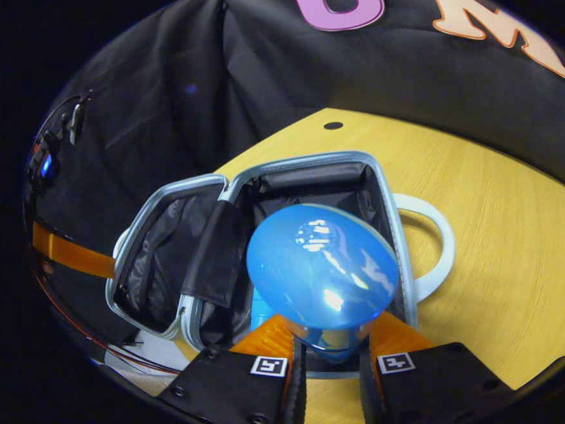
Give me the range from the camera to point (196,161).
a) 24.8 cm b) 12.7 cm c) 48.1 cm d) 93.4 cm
d) 93.4 cm
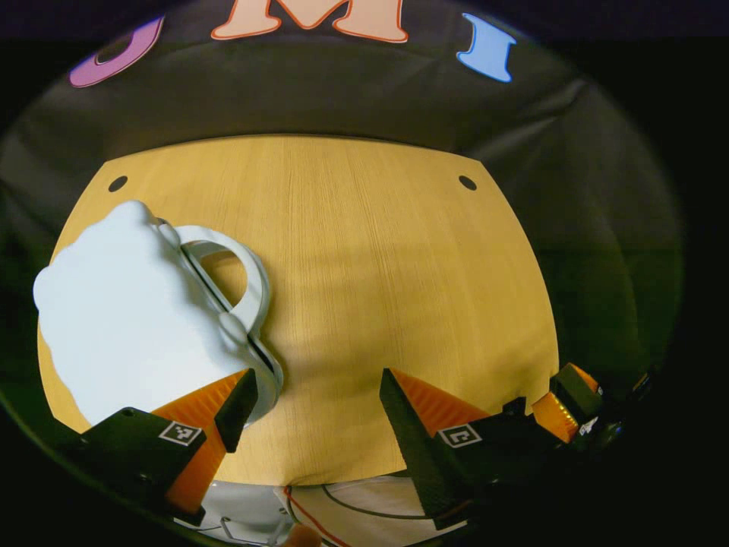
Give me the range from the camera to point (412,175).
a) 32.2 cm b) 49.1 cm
b) 49.1 cm
